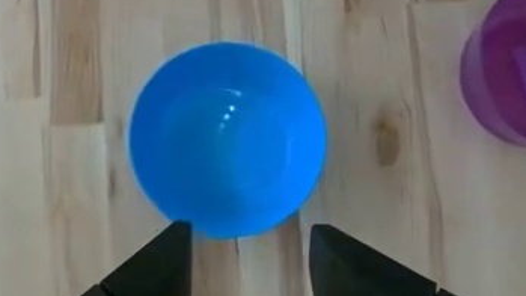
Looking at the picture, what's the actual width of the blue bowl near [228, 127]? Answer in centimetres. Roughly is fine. approximately 12 cm
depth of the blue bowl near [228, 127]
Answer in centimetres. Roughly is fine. approximately 34 cm
